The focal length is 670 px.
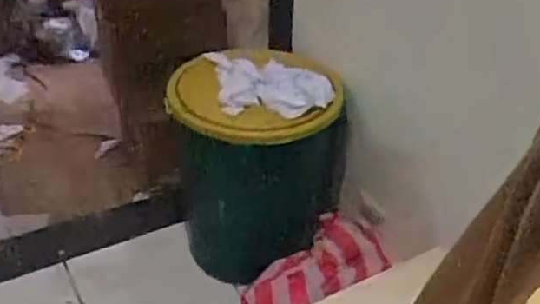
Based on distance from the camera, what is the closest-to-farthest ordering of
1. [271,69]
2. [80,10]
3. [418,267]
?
[418,267]
[271,69]
[80,10]

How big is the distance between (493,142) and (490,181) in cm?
10.7

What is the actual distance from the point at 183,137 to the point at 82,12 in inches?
59.65

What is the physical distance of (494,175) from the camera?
6.047ft

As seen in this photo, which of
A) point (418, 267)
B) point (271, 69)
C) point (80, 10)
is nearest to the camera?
point (418, 267)

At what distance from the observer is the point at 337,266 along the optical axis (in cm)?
169.2

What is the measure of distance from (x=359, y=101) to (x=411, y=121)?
148 millimetres

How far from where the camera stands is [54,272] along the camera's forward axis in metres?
1.88

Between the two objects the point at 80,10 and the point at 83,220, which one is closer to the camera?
the point at 83,220

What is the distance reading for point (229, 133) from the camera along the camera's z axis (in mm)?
1508

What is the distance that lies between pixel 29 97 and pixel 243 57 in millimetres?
1235

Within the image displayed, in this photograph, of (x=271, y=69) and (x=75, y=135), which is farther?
(x=75, y=135)

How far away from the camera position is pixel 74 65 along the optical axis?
9.079 ft

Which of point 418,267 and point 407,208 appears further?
point 407,208

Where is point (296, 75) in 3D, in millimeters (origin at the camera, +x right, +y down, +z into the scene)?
(65, -188, 1636)

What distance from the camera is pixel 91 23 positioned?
9.286 feet

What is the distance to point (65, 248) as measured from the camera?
6.322 ft

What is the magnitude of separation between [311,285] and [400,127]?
0.47m

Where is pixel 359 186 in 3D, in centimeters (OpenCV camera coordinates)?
(22.8, 8.7, 169.9)

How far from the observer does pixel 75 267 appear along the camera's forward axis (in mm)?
1883

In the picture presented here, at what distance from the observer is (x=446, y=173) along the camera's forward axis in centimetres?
181.3

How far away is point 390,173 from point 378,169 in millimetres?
39

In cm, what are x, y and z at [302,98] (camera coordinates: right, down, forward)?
(7.7, -12.6, 157.2)
